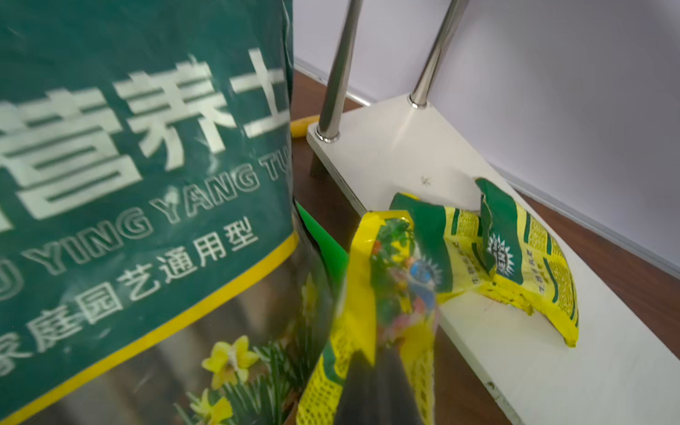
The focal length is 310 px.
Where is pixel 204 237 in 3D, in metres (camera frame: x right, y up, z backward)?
(-0.058, -0.010, -0.137)

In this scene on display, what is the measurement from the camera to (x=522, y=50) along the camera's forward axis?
0.370 m

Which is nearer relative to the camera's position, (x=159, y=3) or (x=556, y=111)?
(x=159, y=3)

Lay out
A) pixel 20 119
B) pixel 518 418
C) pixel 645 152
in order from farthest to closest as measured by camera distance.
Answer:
pixel 645 152 > pixel 518 418 > pixel 20 119

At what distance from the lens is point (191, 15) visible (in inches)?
4.74

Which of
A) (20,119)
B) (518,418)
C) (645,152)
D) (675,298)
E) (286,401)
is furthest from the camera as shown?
(675,298)

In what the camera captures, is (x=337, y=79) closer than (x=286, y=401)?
No

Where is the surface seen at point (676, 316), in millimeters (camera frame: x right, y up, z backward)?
(499, -143, -436)

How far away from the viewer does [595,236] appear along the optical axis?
19.28 inches

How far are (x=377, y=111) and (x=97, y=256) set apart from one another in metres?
0.376

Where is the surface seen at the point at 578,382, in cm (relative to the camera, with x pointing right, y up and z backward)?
(22.0, -14.5, -28.1)

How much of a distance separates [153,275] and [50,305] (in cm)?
3.0

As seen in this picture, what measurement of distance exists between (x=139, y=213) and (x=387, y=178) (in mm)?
282

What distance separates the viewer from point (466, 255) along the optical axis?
0.288 meters

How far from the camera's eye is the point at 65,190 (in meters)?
0.109

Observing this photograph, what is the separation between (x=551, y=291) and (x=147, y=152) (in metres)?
0.330

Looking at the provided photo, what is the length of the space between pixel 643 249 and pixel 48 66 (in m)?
0.703

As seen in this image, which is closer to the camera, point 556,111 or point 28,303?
point 28,303

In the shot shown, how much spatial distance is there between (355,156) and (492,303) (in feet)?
0.696

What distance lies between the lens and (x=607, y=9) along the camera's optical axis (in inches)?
12.09

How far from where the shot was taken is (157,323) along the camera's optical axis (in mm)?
131

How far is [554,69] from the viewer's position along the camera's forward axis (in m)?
0.368

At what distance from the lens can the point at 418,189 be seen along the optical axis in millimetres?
369
